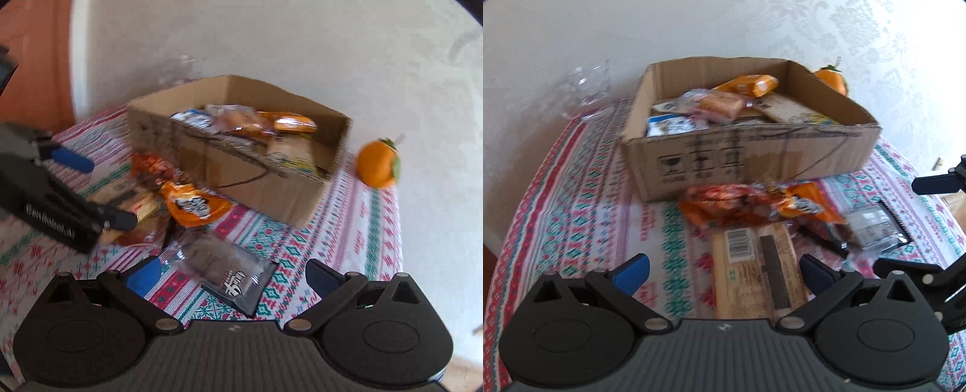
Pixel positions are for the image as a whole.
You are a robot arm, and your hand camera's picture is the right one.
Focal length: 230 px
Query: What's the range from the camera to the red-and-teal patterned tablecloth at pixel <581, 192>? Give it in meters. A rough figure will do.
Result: 0.22
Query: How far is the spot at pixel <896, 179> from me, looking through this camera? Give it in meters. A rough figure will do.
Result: 0.25
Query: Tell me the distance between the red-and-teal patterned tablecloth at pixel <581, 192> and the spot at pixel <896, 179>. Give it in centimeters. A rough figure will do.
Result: 39
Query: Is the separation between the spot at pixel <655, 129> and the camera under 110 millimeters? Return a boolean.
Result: false
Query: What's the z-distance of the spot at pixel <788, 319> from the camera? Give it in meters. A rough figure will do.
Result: 0.06
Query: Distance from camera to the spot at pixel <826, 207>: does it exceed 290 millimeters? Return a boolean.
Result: false
